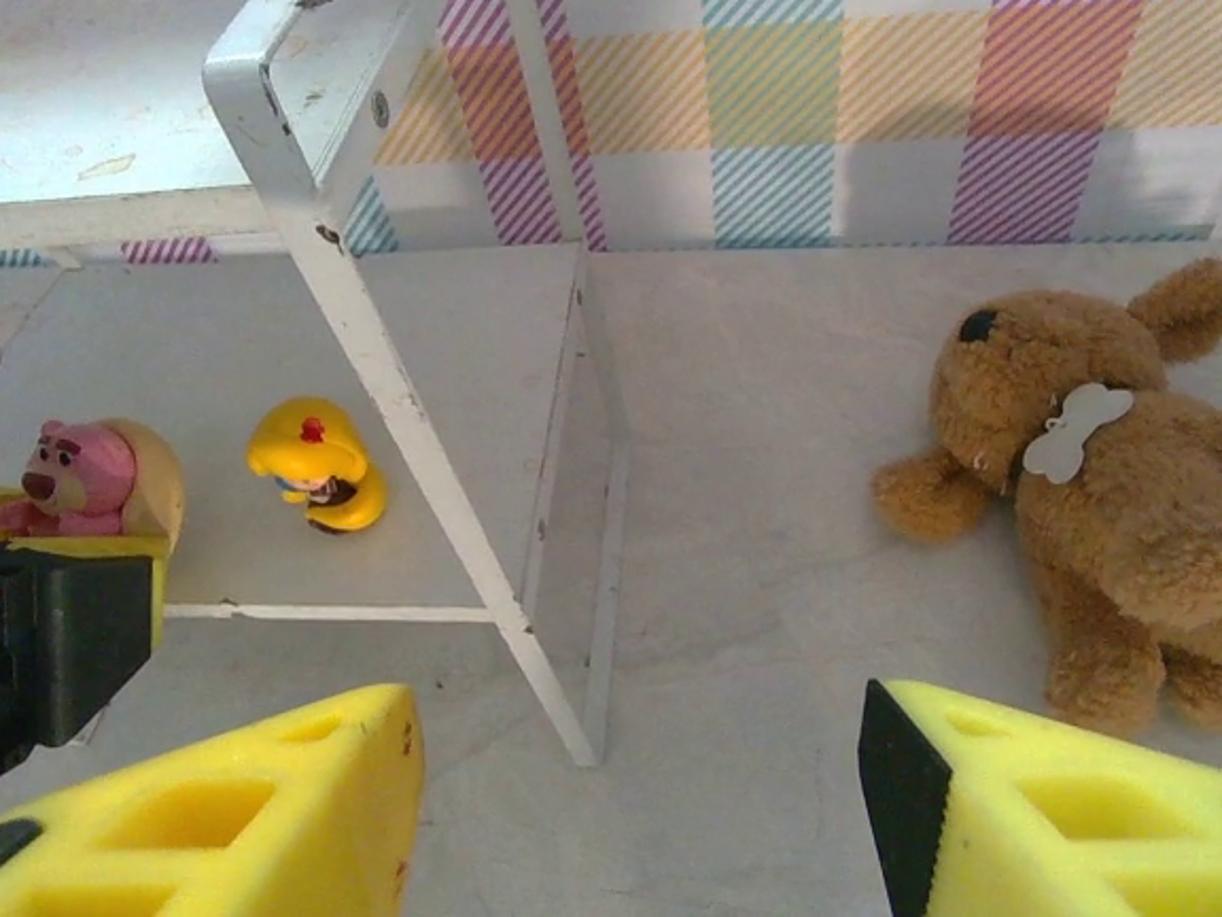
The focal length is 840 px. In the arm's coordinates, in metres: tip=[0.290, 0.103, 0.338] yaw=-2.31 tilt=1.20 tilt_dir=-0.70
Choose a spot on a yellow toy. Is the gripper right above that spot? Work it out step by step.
Yellow toy: pixel (304, 444)
Spot straight below the gripper: below the picture
Offset right in the picture ≈ -0.123 m
Offset up in the picture ≈ 0.142 m
Picture right, in the arm's axes = (cos(yaw), sin(yaw)) = (cos(-2.31), sin(-2.31)) = (-0.674, -0.739)
Picture up, in the arm's axes = (-sin(yaw), cos(yaw)) = (0.739, -0.674)
Move = offset right × picture right + offset up × picture up = -0.123 × (-0.674, -0.739) + 0.142 × (0.739, -0.674) = (0.188, -0.005) m
New position = tip + move = (0.290, 0.103) + (0.188, -0.005) = (0.478, 0.098) m
Distance to move = √(0.188² + (-0.005)²) = 0.188 m
Lined up (within 0.02 m)? 0.188 ≥ 0.02, so no
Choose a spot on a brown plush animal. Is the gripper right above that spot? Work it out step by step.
Brown plush animal: pixel (1172, 546)
Spot straight below the gripper: below the picture
Offset right in the picture ≈ 0.179 m
Offset up in the picture ≈ 0.132 m
Picture right, in the arm's axes = (cos(yaw), sin(yaw)) = (cos(-2.31), sin(-2.31)) = (-0.674, -0.739)
Picture up, in the arm's axes = (-sin(yaw), cos(yaw)) = (0.739, -0.674)
Move = offset right × picture right + offset up × picture up = 0.179 × (-0.674, -0.739) + 0.132 × (0.739, -0.674) = (-0.023, -0.221) m
New position = tip + move = (0.290, 0.103) + (-0.023, -0.221) = (0.267, -0.118) m
Distance to move = √((-0.023)² + (-0.221)²) = 0.222 m
Lined up (within 0.02 m)? 0.222 ≥ 0.02, so no
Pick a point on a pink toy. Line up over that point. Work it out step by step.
Pink toy: pixel (77, 480)
Spot straight below the gripper: below the picture
Offset right in the picture ≈ -0.203 m
Offset up in the picture ≈ 0.135 m
Picture right, in the arm's axes = (cos(yaw), sin(yaw)) = (cos(-2.31), sin(-2.31)) = (-0.674, -0.739)
Picture up, in the arm's axes = (-sin(yaw), cos(yaw)) = (0.739, -0.674)
Move = offset right × picture right + offset up × picture up = -0.203 × (-0.674, -0.739) + 0.135 × (0.739, -0.674) = (0.237, 0.059) m
New position = tip + move = (0.290, 0.103) + (0.237, 0.059) = (0.527, 0.162) m
Distance to move = √(0.237² + 0.059²) = 0.244 m
Lined up to begin with (within 0.02 m)? 0.244 ≥ 0.02, so no
